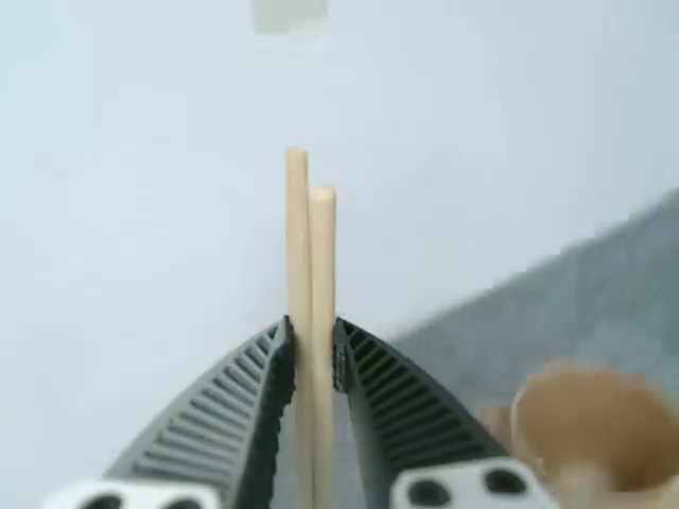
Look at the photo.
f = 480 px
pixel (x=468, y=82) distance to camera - 426 mm
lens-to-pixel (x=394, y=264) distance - 496 mm
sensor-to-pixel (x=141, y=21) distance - 301 mm
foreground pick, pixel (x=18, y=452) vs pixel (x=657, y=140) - pixel (x=18, y=452)
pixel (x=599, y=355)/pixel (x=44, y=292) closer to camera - pixel (x=44, y=292)
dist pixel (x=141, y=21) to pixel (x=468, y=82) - 270 mm
